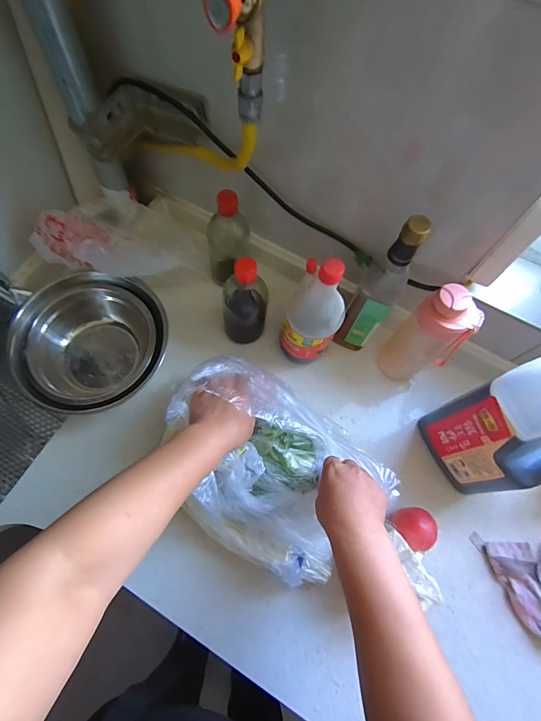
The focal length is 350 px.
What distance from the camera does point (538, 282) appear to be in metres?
0.598

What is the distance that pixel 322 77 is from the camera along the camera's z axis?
1.648 feet

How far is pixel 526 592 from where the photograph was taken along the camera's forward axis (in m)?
0.511

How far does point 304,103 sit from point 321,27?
0.235 feet

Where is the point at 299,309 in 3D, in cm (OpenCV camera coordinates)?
(3.8, -7.0, 54.0)

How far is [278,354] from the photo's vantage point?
0.662 metres

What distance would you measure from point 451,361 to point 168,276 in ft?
1.780

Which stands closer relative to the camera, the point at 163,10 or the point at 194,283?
the point at 163,10

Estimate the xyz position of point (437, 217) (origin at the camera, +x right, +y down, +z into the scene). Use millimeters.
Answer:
(234, -198, 557)

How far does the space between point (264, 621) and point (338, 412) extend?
0.339 meters

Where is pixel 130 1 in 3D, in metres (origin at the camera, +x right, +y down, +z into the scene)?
(-0.190, -0.466, 0.500)

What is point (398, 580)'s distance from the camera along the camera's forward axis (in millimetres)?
328

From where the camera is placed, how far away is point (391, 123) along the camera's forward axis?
0.521 metres

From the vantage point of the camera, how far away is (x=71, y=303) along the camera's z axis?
591mm

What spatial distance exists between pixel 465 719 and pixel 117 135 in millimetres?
774

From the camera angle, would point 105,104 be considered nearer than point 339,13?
No

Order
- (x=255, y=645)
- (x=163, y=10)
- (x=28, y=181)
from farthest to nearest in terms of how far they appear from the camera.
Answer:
(x=28, y=181) > (x=163, y=10) > (x=255, y=645)

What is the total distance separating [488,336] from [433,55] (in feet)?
1.366

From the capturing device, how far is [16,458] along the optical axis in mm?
532

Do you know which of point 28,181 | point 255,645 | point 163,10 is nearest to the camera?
point 255,645

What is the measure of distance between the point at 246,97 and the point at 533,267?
1.628 feet

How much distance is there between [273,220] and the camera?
2.161 ft

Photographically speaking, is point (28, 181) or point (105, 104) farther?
point (28, 181)
